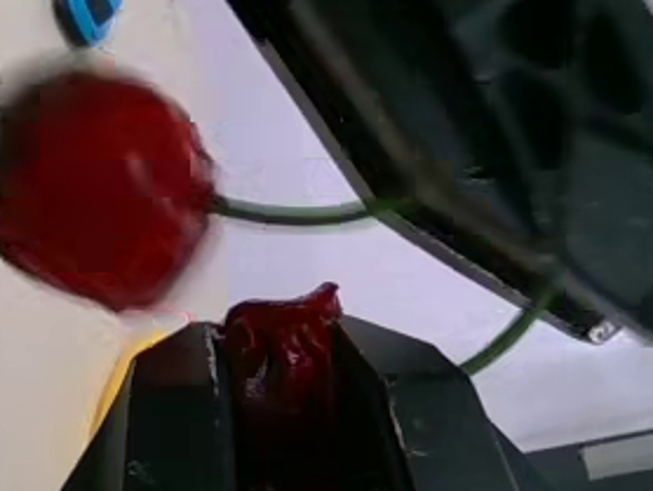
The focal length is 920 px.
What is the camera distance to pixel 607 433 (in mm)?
767

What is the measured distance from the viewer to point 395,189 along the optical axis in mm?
92

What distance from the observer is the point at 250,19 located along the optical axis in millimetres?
102

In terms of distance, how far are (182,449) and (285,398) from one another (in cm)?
2.1

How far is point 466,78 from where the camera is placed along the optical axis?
82 mm

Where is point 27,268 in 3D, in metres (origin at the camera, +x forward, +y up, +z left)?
(0.099, -0.003, 0.033)

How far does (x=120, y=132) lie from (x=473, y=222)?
1.43 inches

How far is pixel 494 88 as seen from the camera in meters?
0.08

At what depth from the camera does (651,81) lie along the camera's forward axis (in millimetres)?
83

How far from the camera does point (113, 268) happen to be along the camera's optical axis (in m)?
0.10

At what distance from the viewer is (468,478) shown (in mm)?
68

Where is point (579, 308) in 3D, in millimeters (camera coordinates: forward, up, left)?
(90, -6, -23)

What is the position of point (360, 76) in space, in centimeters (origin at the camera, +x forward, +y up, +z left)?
(8.6, 1.5, -0.3)

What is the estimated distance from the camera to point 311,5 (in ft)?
0.28
